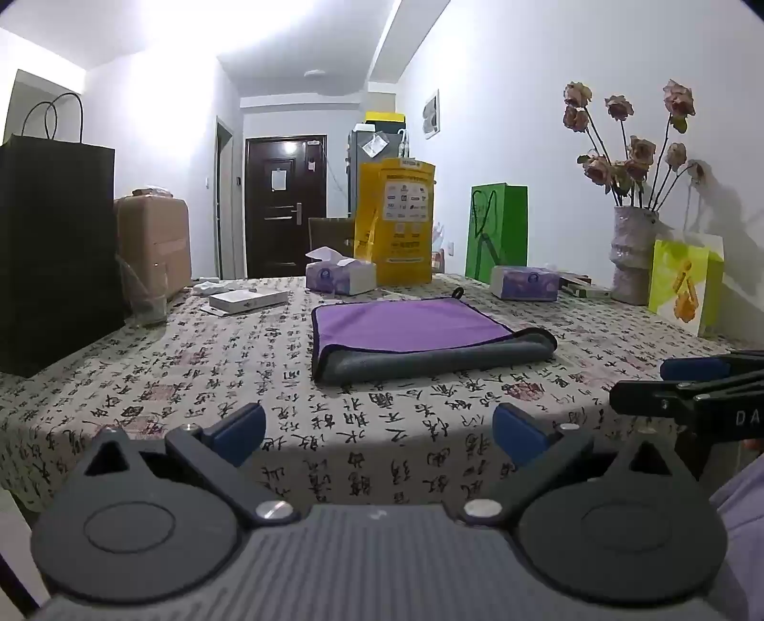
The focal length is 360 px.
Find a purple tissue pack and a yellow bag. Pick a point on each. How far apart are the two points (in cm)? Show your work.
Purple tissue pack: at (510, 281), depth ≈ 70.0 cm
Yellow bag: at (394, 216), depth ≈ 79.5 cm
Difference in the image plane ≈ 28.4 cm
Depth difference = 79.5 - 70.0 = 9.5 cm
Distance = sqrt(difference in the image plane^2 + depth difference^2) = sqrt(28.4^2 + 9.5^2) = 29.9 cm
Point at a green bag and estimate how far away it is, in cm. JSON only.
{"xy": [497, 240], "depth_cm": 86.5}
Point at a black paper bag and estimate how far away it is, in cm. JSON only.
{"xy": [83, 298], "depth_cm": 40.6}
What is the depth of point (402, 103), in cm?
325.8
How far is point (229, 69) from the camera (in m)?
3.02
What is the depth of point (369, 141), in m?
3.13
